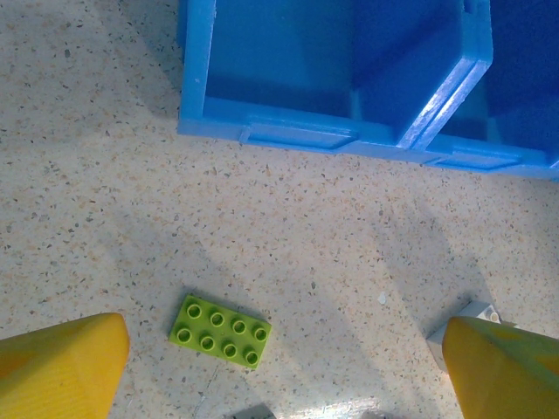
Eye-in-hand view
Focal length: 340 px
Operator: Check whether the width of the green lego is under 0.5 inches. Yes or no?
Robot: No
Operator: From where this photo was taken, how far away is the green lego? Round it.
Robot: 9 inches
